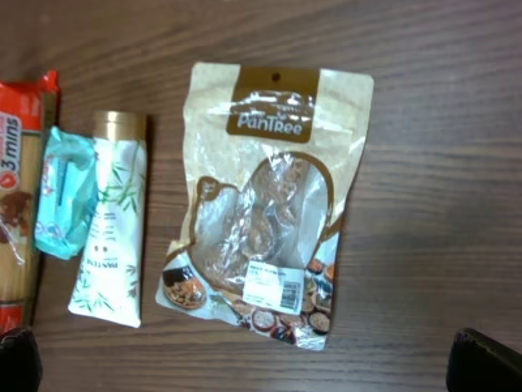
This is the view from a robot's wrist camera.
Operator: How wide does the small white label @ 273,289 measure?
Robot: 45 mm
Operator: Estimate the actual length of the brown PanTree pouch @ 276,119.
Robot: 223 mm
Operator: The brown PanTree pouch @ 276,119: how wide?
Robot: 140 mm
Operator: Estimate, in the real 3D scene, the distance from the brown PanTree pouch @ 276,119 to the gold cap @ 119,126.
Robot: 141 mm
